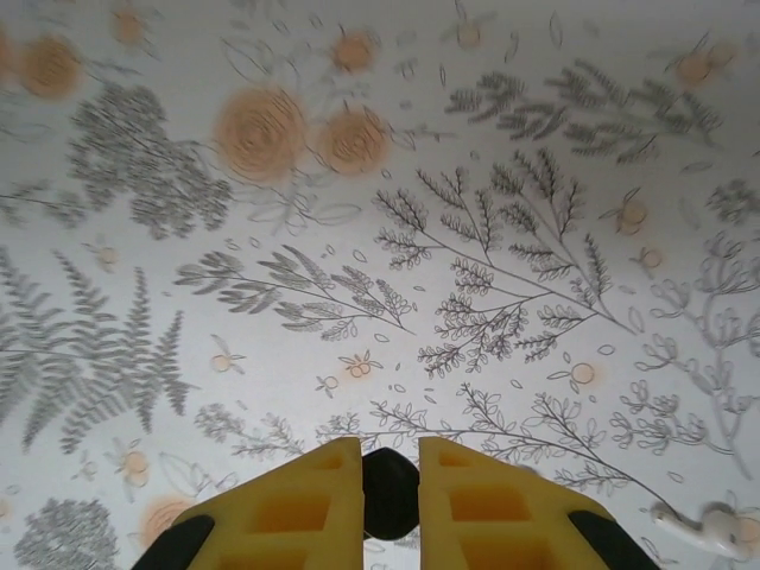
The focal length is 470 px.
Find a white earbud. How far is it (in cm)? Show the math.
Position in the image: (719, 533)
Edge pixels: (696, 546), (707, 511)
Apparent size = sqrt((707 - 696)^2 + (546 - 511)^2) = 37 px
True size: about 1.6 cm
Depth = focal length * true size / apparent size = 470 * 1.6 / 37 = 20.3 cm
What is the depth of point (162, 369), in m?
0.217
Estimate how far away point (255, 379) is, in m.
0.212
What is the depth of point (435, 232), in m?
0.198
